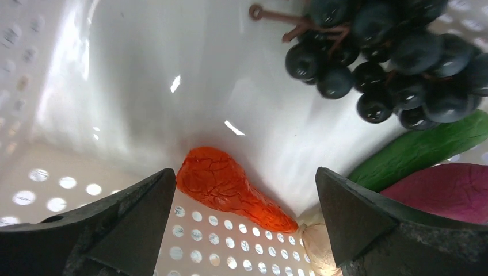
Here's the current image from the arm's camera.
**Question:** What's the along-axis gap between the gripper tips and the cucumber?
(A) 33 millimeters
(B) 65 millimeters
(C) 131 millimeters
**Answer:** (A)

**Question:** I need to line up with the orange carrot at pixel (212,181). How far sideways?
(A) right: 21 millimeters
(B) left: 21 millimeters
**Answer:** (B)

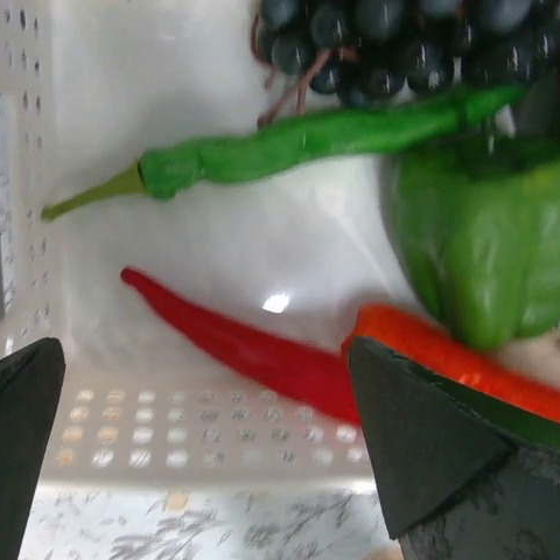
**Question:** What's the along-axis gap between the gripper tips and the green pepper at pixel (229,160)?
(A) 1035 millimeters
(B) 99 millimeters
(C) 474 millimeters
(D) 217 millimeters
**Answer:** (B)

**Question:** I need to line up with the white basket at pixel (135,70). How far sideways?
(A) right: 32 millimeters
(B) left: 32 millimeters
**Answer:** (B)

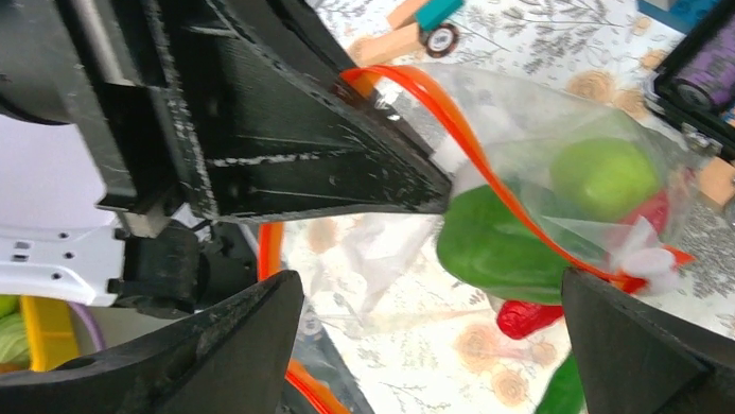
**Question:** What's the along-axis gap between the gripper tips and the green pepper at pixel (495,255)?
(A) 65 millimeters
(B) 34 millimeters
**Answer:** (A)

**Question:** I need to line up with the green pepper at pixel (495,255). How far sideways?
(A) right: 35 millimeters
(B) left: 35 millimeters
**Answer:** (A)

